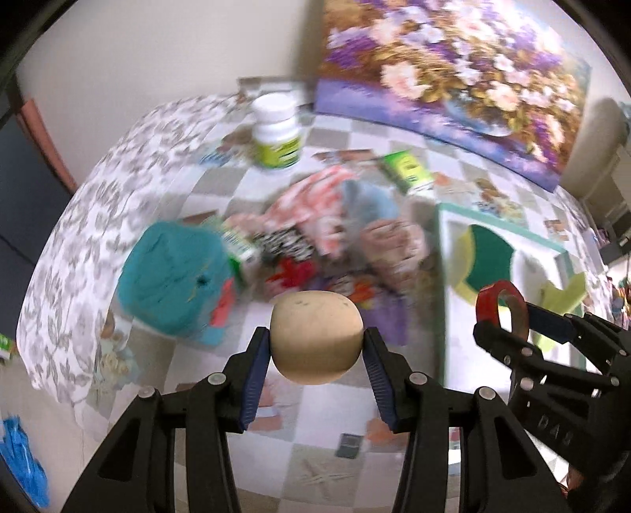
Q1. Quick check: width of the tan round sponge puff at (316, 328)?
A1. approx. 1.8 inches

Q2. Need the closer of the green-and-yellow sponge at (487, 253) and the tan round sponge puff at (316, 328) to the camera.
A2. the tan round sponge puff

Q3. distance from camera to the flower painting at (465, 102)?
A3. approx. 11.7 inches

